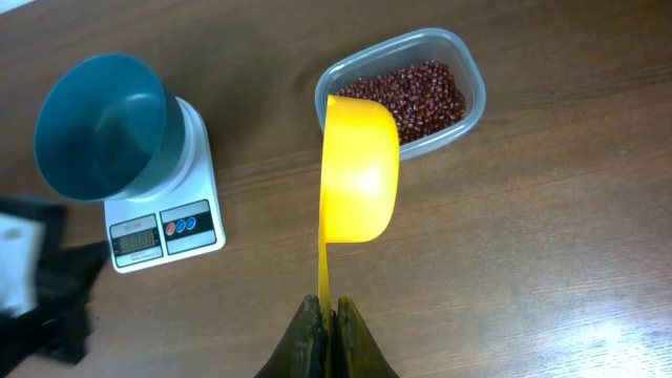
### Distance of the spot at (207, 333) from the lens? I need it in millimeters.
Estimated at 406 mm.

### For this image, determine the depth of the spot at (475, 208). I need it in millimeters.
Maybe 373 mm.

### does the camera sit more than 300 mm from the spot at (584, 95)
Yep

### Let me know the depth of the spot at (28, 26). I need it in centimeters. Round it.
Around 57 cm.

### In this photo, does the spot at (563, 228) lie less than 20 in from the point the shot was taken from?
Yep

